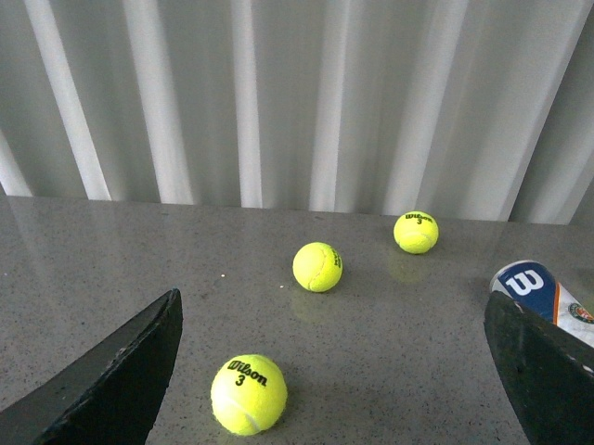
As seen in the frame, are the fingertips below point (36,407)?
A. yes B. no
B. no
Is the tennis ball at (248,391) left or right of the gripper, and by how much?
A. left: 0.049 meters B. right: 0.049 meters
A. left: 0.049 meters
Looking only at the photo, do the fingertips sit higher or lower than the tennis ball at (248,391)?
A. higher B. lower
A. higher
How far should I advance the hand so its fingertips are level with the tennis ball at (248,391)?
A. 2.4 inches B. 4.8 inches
B. 4.8 inches
